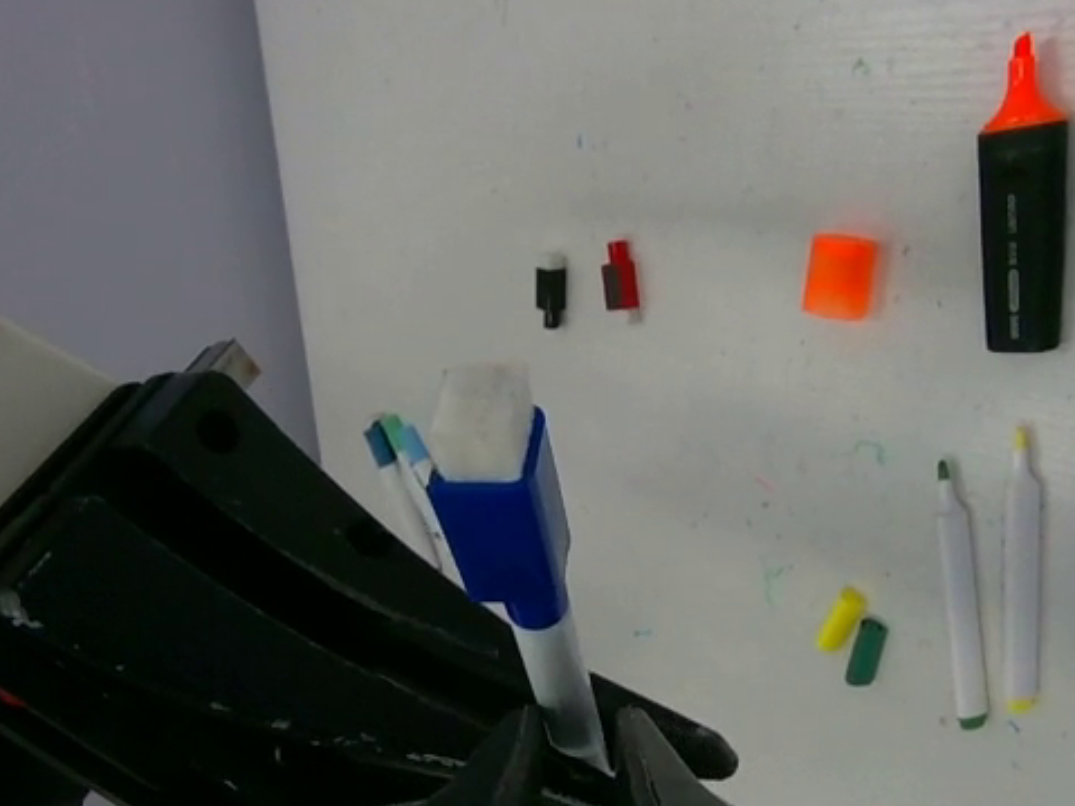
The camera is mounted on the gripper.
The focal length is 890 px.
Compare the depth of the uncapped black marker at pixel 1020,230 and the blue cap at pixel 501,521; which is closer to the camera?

the blue cap

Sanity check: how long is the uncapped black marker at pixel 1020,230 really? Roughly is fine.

10 cm

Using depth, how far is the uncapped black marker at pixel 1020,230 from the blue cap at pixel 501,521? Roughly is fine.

26 cm

